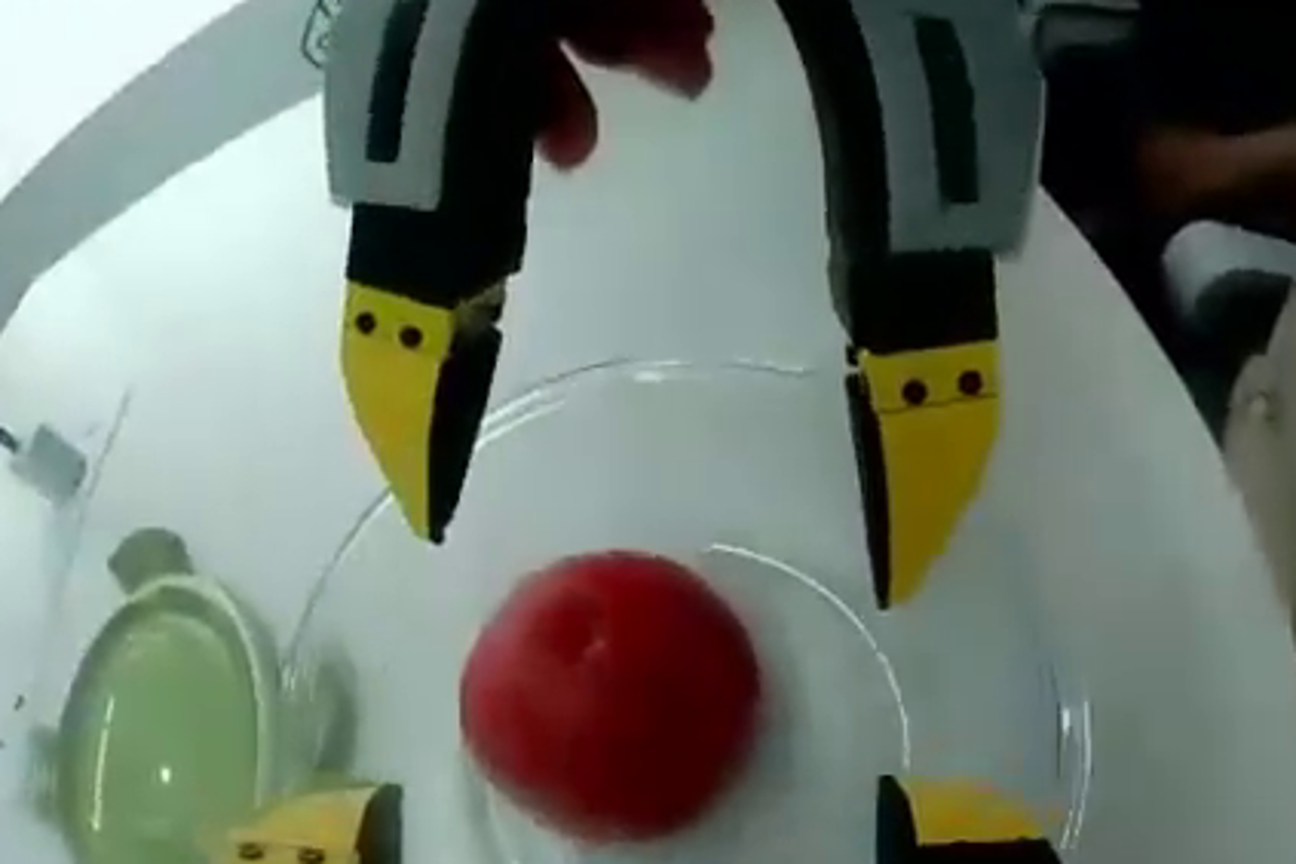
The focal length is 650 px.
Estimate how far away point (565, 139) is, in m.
0.106
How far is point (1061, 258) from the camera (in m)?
0.221
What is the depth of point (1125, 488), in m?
0.171
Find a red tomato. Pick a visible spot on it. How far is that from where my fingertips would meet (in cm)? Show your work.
Where the fingertips would meet: at (614, 768), depth: about 12.4 cm
Red tomato: at (611, 690), depth: about 12.4 cm
Forward = object depth - fingertip depth = 12.4 - 12.4 = 0.0 cm
Right of the fingertips: about -0.1 cm
Down from the fingertips: about -1.7 cm
Distance = sqrt(forward^2 + right^2 + down^2) = sqrt(0.0^2 + (-0.1)^2 + (-1.7)^2) = 1.7 cm
